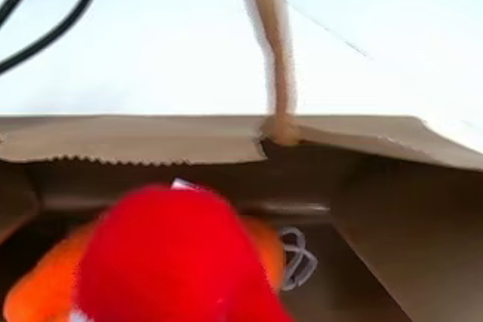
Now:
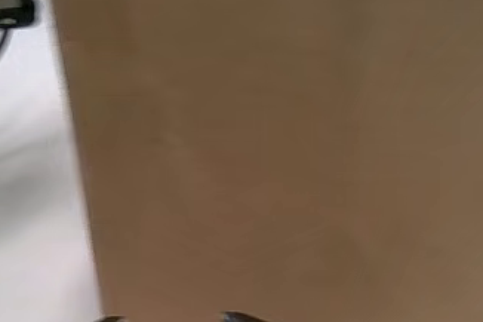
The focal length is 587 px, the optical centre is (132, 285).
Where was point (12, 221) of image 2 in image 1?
out of view
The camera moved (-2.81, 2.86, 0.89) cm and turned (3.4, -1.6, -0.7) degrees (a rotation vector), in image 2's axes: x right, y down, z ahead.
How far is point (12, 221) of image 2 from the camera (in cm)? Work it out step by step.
Same point in image 1: out of view, so can't triangulate
Depth by eye ≈ 28.1 cm
